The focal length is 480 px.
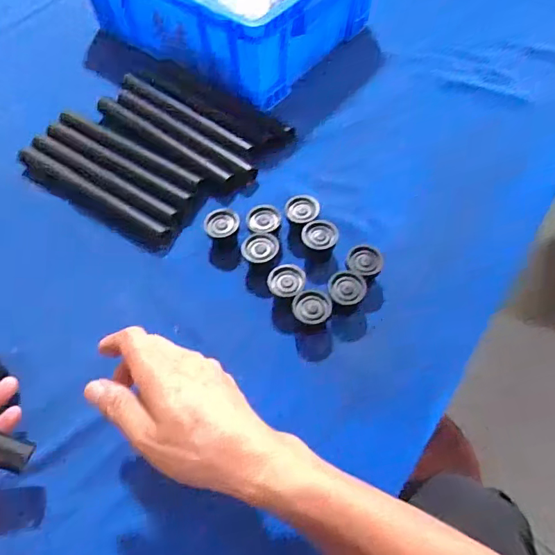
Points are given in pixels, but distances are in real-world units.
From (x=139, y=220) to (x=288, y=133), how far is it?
0.202m

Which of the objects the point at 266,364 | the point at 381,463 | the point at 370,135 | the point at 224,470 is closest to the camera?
the point at 224,470

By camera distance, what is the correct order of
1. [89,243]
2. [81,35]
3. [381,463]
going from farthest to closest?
1. [81,35]
2. [89,243]
3. [381,463]

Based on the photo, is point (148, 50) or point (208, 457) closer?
point (208, 457)

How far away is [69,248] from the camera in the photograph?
0.520 m

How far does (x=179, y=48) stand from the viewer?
61.0 cm

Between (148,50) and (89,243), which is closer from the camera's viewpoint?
(89,243)

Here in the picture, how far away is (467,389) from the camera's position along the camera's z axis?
1.408 meters

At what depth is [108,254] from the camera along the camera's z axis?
510 millimetres

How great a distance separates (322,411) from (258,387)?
64mm

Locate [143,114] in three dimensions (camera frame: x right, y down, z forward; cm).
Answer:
(-16.6, -20.1, 59.2)

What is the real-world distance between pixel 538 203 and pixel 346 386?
0.272 meters

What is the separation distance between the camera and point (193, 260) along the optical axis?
50.8 cm

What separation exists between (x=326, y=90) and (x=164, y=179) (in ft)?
0.831

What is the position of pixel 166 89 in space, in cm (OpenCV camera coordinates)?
(-14.3, -24.3, 61.9)

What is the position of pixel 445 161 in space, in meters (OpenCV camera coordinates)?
(0.188, -0.130, 0.537)

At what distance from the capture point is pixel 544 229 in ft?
4.264

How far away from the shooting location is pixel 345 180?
0.550 metres

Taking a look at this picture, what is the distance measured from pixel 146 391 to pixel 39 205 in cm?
34.2

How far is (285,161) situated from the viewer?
0.565 metres

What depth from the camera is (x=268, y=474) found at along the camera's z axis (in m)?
0.296

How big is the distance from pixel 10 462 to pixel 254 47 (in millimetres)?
474
